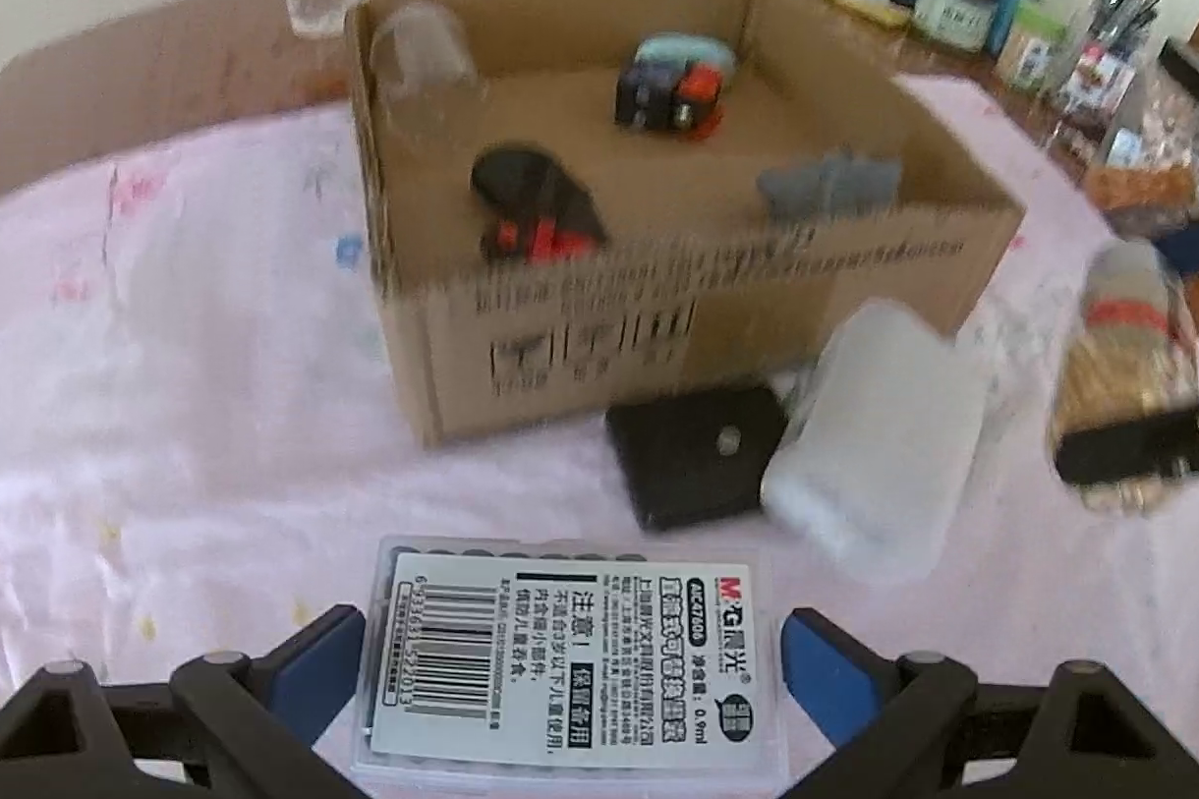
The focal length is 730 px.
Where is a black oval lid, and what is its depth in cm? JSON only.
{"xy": [532, 187], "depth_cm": 29.6}
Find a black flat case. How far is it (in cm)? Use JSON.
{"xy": [694, 462], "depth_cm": 25.3}
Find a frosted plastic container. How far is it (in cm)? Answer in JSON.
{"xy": [876, 452], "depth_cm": 21.3}
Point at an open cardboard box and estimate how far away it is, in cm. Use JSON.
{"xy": [684, 314], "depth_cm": 23.7}
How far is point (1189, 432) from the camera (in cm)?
12.1
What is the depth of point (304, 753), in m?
0.072
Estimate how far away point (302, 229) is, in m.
0.318
